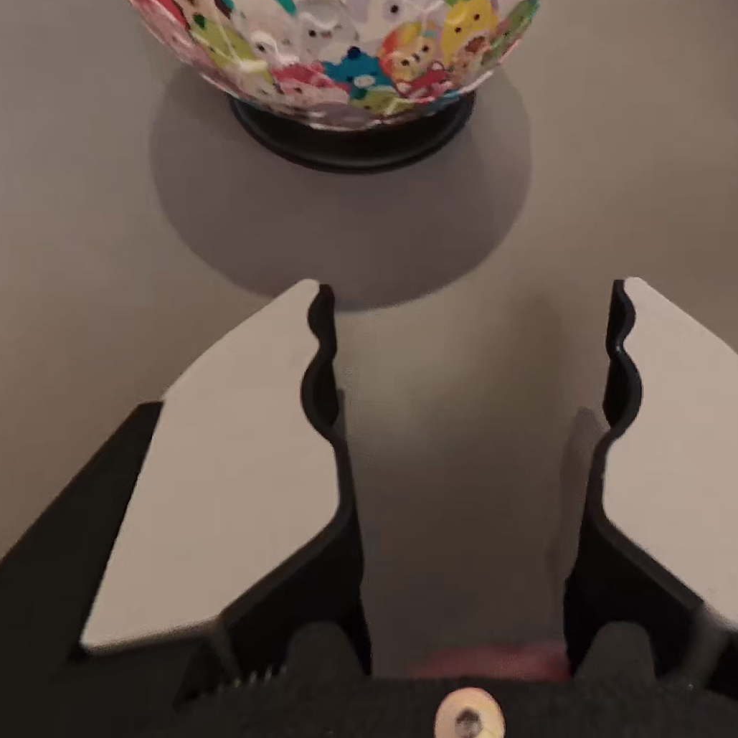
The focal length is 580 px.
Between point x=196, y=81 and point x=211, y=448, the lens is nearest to point x=211, y=448.
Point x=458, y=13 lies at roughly 125 mm from the camera.
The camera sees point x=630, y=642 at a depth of 56 mm.
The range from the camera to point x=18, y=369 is 183 mm.
